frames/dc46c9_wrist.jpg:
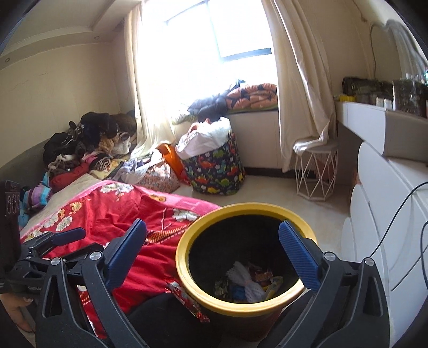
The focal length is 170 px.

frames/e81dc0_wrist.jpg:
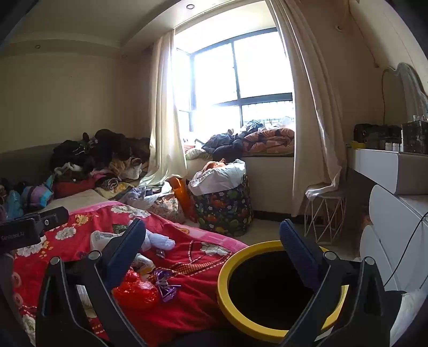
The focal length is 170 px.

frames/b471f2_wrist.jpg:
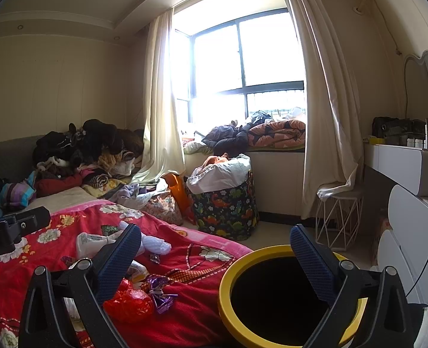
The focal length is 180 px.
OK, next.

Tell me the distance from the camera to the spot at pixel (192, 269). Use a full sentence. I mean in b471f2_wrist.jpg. The spot at pixel (192, 269) lies at roughly 34.8cm from the camera.
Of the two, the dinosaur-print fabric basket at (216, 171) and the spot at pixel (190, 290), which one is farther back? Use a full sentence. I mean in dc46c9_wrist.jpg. Given the dinosaur-print fabric basket at (216, 171) and the spot at pixel (190, 290), the farther one from the lens is the dinosaur-print fabric basket at (216, 171).
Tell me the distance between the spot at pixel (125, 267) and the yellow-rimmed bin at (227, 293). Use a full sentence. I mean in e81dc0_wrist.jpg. In the real scene, the spot at pixel (125, 267) and the yellow-rimmed bin at (227, 293) are separated by 22.3cm, point to point.
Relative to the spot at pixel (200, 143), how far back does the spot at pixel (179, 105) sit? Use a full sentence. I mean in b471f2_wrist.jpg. Seen from the camera, the spot at pixel (179, 105) lies further off than the spot at pixel (200, 143) by about 65.8cm.
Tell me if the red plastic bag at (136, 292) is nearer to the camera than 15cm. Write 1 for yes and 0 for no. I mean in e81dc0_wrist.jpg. 0
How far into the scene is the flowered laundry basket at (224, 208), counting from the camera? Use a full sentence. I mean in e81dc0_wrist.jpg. The flowered laundry basket at (224, 208) sits 130.0cm from the camera.
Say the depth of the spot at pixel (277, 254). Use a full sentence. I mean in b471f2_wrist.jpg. Looking through the camera, the spot at pixel (277, 254) is about 35.6cm away.
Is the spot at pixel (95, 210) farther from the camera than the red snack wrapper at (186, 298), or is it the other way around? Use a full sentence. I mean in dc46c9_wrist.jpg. Of the spot at pixel (95, 210) and the red snack wrapper at (186, 298), the one farther from the camera is the spot at pixel (95, 210).
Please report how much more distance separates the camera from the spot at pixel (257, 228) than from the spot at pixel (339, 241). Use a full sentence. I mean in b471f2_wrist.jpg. From the camera, the spot at pixel (257, 228) is more distant than the spot at pixel (339, 241) by 47.0cm.
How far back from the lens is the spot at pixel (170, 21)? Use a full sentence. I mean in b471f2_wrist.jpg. The camera sees the spot at pixel (170, 21) at a depth of 167.3cm.
